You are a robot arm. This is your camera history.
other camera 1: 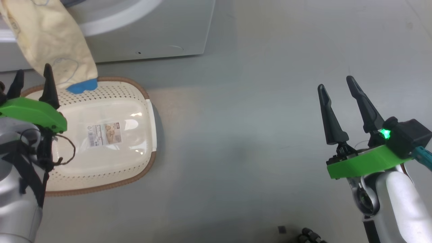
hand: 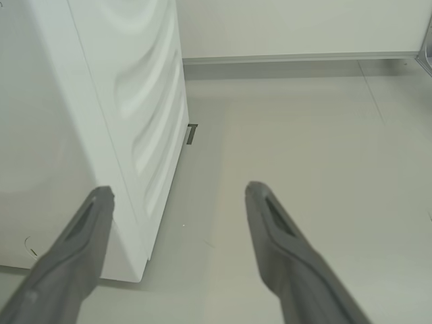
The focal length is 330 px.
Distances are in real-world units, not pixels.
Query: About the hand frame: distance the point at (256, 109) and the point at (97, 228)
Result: I get 80 cm.
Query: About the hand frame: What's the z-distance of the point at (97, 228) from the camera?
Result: Close to 9 cm.
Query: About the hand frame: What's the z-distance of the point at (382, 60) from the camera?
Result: Depth: 100 cm.
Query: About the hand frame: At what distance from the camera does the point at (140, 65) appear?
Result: Close to 44 cm.
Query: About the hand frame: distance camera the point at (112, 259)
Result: 45 cm.
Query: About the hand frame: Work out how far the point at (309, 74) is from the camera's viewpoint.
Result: Close to 97 cm.
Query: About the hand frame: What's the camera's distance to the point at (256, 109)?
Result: Its depth is about 86 cm.
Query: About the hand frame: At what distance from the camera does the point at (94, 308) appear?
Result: 49 cm from the camera.
